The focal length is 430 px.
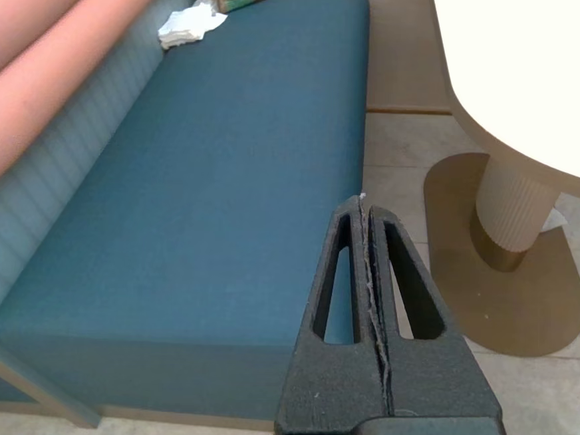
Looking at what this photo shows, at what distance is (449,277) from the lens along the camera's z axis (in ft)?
3.81

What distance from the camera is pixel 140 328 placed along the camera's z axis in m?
0.59

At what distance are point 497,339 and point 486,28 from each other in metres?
0.80

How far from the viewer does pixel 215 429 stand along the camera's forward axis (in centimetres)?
94.6

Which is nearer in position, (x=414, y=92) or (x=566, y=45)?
(x=566, y=45)

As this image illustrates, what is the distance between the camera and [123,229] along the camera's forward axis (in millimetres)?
724

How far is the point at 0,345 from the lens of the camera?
65.4 cm

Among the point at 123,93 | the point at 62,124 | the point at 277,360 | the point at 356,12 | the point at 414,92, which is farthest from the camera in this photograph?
the point at 414,92

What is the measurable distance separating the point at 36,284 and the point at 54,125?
0.27 m

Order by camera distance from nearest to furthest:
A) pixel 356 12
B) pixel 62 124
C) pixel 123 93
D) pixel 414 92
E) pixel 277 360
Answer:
1. pixel 277 360
2. pixel 62 124
3. pixel 123 93
4. pixel 356 12
5. pixel 414 92

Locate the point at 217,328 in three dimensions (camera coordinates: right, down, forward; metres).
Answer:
(-0.094, 0.147, 0.581)

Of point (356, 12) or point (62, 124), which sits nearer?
point (62, 124)

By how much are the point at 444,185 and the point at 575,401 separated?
2.340 ft

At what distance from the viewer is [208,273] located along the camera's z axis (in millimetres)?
645

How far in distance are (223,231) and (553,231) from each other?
3.397ft

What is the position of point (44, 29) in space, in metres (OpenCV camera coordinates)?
(-0.364, -0.280, 0.691)

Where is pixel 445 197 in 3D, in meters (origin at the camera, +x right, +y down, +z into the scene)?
(0.501, -0.062, 1.361)

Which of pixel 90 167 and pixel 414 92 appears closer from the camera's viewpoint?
pixel 90 167

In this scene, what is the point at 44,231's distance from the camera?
73.8 cm

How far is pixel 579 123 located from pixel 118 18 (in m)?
0.78

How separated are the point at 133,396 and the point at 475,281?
87.3 cm

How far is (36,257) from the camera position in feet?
2.30

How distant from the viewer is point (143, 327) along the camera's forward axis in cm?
59.3
